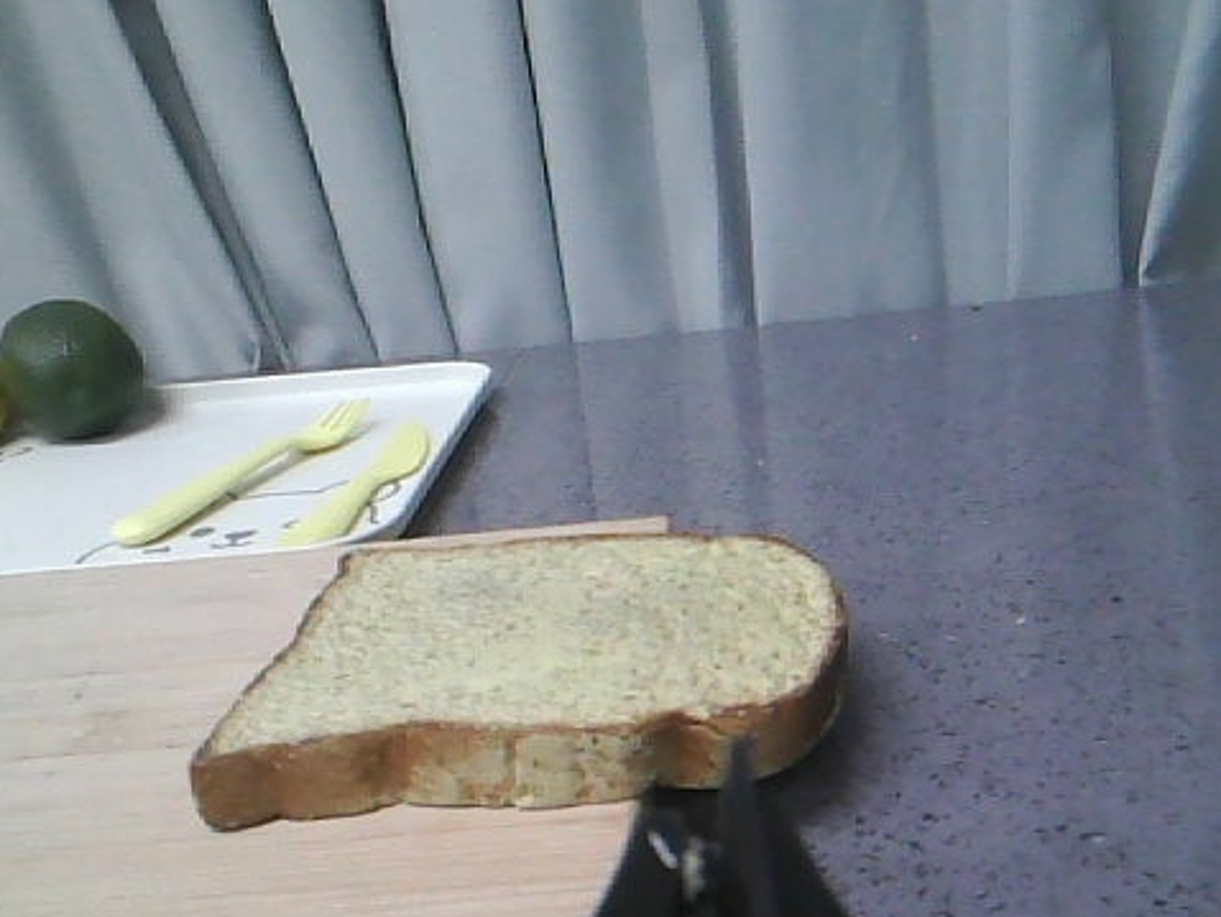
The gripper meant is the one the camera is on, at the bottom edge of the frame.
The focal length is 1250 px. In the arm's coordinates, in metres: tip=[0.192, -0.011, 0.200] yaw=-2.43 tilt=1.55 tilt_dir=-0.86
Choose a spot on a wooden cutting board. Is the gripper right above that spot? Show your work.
Wooden cutting board: at (57, 841)
Going straight down, the gripper lands: below the image
Offset right in the image ≈ -0.156 m
Offset up in the image ≈ 0.141 m
Image right, in the arm's axes = (cos(yaw), sin(yaw)) = (cos(-2.43), sin(-2.43)) = (-0.757, -0.653)
Image up, in the arm's axes = (-sin(yaw), cos(yaw)) = (0.653, -0.757)
Move = offset right * image right + offset up * image up = -0.156 * (-0.757, -0.653) + 0.141 * (0.653, -0.757) = (0.210, -0.005) m
Goal = tip + move = (0.192, -0.011) + (0.210, -0.005) = (0.402, -0.016) m
Distance to move = sqrt(0.210^2 + (-0.005)^2) = 0.210 m
Lined up (within 0.02 m)? 0.210 >= 0.02, so no
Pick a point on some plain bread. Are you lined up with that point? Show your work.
Plain bread: at (547, 667)
Going straight down, the gripper lands: below the image
Offset right in the image ≈ -0.046 m
Offset up in the image ≈ 0.169 m
Image right, in the arm's axes = (cos(yaw), sin(yaw)) = (cos(-2.43), sin(-2.43)) = (-0.757, -0.653)
Image up, in the arm's axes = (-sin(yaw), cos(yaw)) = (0.653, -0.757)
Move = offset right * image right + offset up * image up = -0.046 * (-0.757, -0.653) + 0.169 * (0.653, -0.757) = (0.145, -0.098) m
Goal = tip + move = (0.192, -0.011) + (0.145, -0.098) = (0.337, -0.109) m
Distance to move = sqrt(0.145^2 + (-0.098)^2) = 0.175 m
Lined up (within 0.02 m)? 0.175 >= 0.02, so no
